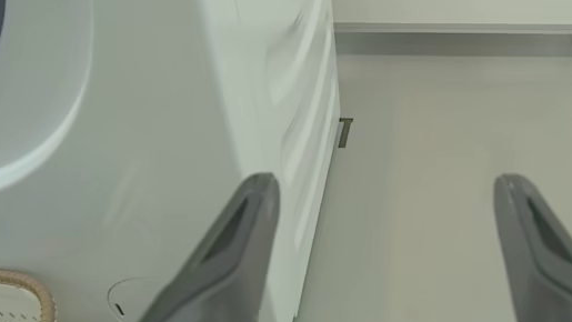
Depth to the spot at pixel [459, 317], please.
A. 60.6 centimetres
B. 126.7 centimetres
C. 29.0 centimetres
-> A.
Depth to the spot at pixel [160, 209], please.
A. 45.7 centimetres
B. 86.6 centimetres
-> A.
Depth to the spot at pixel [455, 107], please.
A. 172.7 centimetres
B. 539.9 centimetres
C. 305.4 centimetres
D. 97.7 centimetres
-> D.
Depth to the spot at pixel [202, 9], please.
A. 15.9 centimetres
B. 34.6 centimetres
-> B.
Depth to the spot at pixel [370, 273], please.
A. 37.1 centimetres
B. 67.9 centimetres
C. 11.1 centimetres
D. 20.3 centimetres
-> B.
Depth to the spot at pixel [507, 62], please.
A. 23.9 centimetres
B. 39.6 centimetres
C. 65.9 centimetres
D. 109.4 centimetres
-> D.
